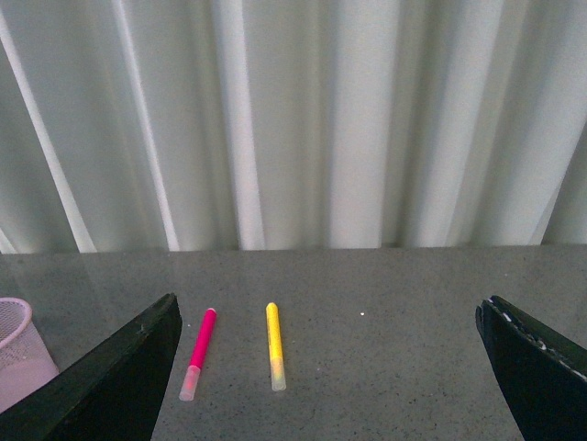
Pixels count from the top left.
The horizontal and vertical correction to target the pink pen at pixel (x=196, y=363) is 12.3 centimetres left and 28.5 centimetres down.
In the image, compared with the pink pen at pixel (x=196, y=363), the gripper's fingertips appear higher.
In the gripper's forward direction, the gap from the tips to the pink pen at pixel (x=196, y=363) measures 21.2 centimetres.
